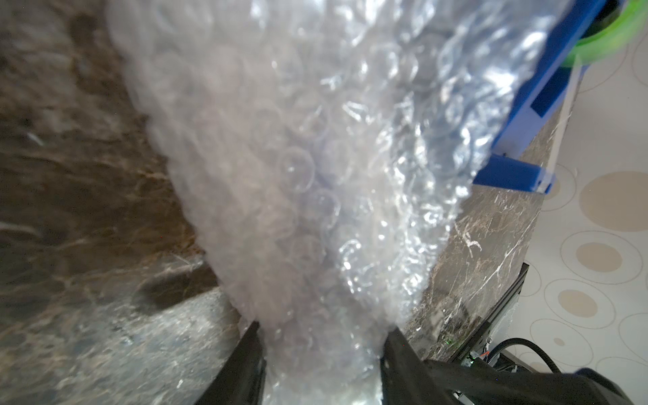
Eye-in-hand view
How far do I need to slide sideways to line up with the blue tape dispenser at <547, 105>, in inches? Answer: right by 5.4
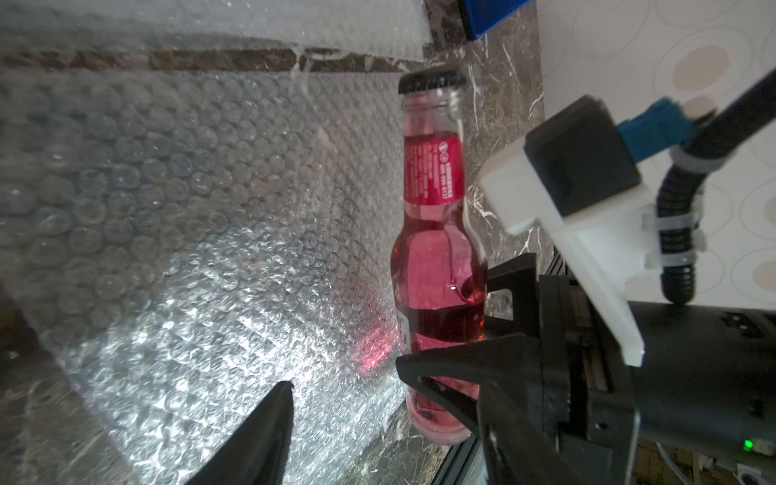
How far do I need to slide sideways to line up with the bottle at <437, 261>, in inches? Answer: right by 1.0
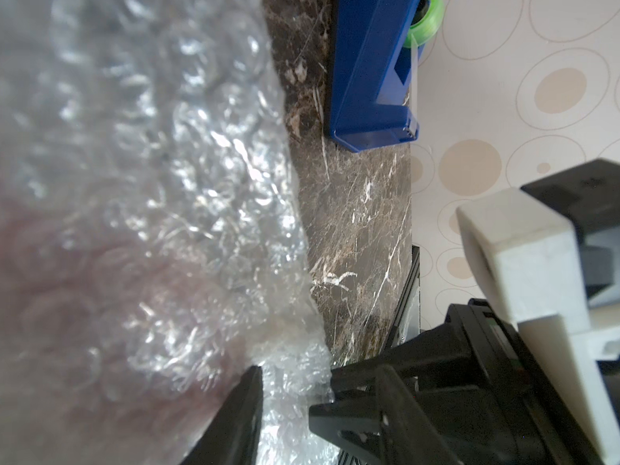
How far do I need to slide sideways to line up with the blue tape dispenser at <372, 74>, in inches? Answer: right by 1.6
